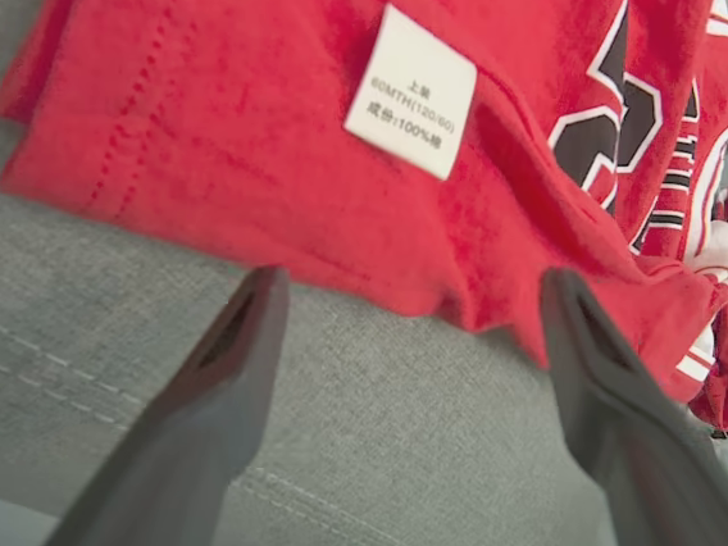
### Less than 30 cm from the camera: is that where the surface at x=517, y=210 is? Reply YES or NO.
YES

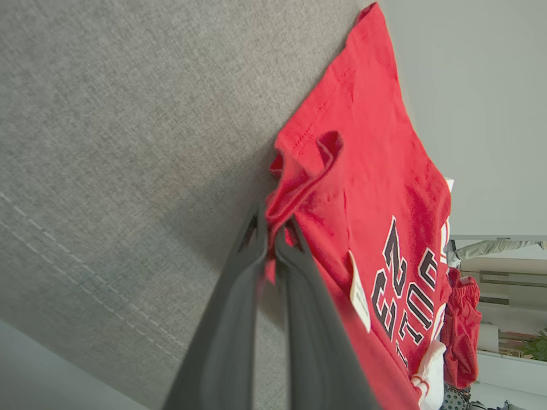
### Less than 5 cm from the camera: is that where the surface at x=105, y=298 is? Reply YES or NO.
NO

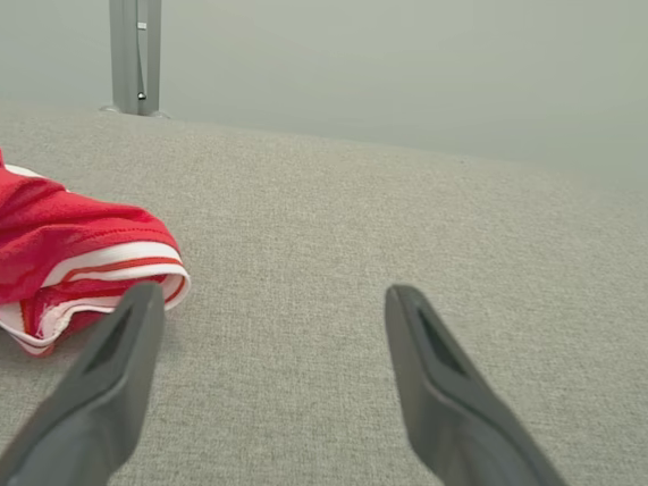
### Less than 150 cm from the camera: is that where the surface at x=614, y=80 is? Reply YES or NO.
YES

